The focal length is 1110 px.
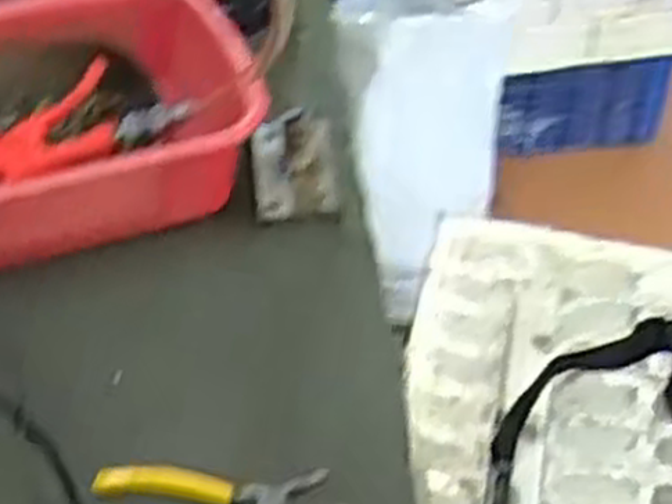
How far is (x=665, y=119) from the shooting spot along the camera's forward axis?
2426 millimetres

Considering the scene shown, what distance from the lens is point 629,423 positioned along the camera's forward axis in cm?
84.3

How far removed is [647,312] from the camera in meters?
0.965

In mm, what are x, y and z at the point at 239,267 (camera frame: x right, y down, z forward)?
(-75, 12, 850)

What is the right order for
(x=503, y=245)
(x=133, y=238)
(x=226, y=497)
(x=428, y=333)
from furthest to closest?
1. (x=503, y=245)
2. (x=428, y=333)
3. (x=133, y=238)
4. (x=226, y=497)

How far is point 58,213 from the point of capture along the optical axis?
2.523 ft

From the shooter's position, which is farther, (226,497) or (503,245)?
(503,245)

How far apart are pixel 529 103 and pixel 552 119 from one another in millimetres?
90

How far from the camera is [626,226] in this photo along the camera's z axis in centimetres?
249.8

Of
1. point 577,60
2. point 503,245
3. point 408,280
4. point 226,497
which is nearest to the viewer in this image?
point 226,497

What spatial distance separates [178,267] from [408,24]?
0.917 metres

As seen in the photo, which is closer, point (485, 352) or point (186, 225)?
point (186, 225)

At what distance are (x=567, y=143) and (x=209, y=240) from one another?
5.204 ft

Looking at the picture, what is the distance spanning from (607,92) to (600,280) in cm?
140.2

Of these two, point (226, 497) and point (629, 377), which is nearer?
point (226, 497)

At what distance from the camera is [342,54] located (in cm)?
162.4

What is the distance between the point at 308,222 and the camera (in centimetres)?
82.9

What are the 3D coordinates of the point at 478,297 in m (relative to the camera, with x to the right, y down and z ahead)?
(0.122, 0.039, 0.964)

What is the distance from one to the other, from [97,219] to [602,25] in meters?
1.490

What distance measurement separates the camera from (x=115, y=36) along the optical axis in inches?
38.59

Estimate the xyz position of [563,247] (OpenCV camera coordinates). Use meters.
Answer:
(0.201, -0.004, 1.001)

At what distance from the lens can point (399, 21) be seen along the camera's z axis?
1650 mm

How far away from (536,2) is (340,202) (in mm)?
1225
